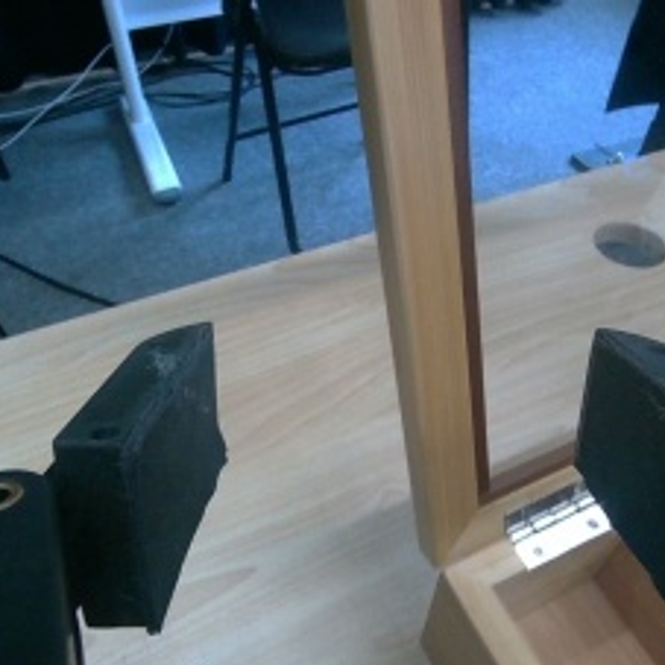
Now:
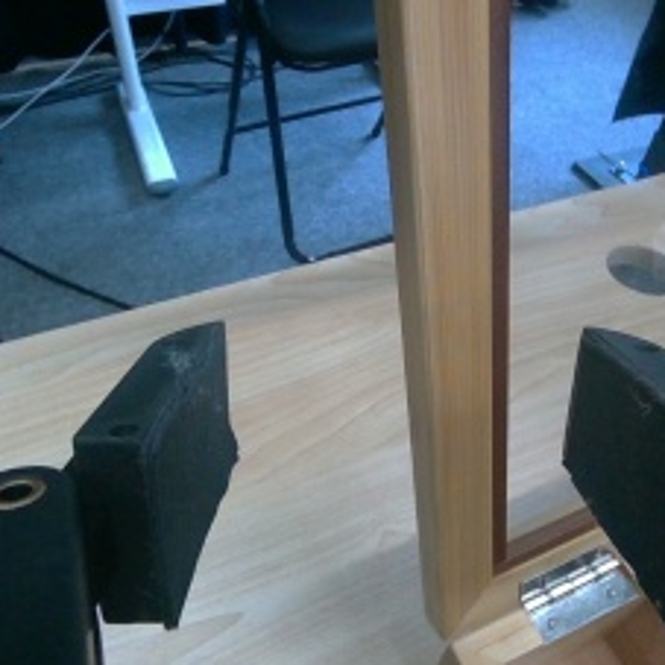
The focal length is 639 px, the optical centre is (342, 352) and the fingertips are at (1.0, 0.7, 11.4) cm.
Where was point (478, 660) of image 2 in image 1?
[469, 583]
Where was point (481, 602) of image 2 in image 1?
[469, 531]
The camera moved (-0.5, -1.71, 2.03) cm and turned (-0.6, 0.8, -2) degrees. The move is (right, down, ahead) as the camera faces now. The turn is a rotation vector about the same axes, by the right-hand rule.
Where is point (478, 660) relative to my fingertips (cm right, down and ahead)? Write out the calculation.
In image 1: (469, 583)
Lens distortion: small
With the camera's turn undone = (469, 583) rotated by (0.6, -0.8, 2) degrees = (451, 579)
Parallax in y = 579 − 660 = -81 px
Pixels from centre = 579 − 352 = 227 px
Depth = (focal length × move down − pixels from centre × move ahead) / parallax = (639 × (-1.71) − 227 × 2.03) / (-81) = (-1092.69 − 460.81) / (-81) = -1553.5 / (-81) = 19.2 cm
Right of the camera = (x − centre x) × depth / focal length = (478 − 342) × 19.2 / 639 = 4.1 cm
Down from the camera = (y − centre y) × depth / focal length = (660 − 352) × 19.2 / 639 = 9.3 cm
Offset = (right, down, depth) − fingertips = (4.1, 9.3, 19.2) − (1.0, 0.7, 11.4) = (3.1, 8.6, 7.8) cm
Between the fingers? no
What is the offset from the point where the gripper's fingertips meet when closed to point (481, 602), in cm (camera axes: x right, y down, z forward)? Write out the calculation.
In image 1: (469, 531)
Lens distortion: small
With the camera's turn undone = (469, 531) rotated by (0.6, -0.8, 2) degrees = (453, 527)
Parallax in y = 527 − 602 = -75 px
Pixels from centre = 527 − 352 = 175 px
Depth = (focal length × move down − pixels from centre × move ahead) / parallax = (639 × (-1.71) − 175 × 2.03) / (-75) = (-1092.69 − 355.25) / (-75) = -1447.94 / (-75) = 19.3 cm
Right of the camera = (x − centre x) × depth / focal length = (481 − 342) × 19.3 / 639 = 4.2 cm
Down from the camera = (y − centre y) × depth / focal length = (602 − 352) × 19.3 / 639 = 7.6 cm
Offset = (right, down, depth) − fingertips = (4.2, 7.6, 19.3) − (1.0, 0.7, 11.4) = (3.2, 6.9, 7.9) cm
Between the fingers? no
